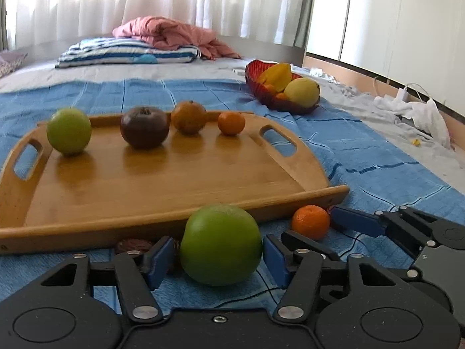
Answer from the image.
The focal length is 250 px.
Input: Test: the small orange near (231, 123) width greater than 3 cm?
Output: yes
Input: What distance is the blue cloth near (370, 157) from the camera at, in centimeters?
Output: roughly 41 cm
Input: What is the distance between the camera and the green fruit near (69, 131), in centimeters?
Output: roughly 25 cm
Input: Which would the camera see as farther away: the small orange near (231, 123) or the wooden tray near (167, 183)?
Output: the small orange
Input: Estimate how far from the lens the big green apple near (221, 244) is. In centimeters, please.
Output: roughly 15 cm
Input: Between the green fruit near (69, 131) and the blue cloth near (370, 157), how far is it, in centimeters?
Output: roughly 49 cm
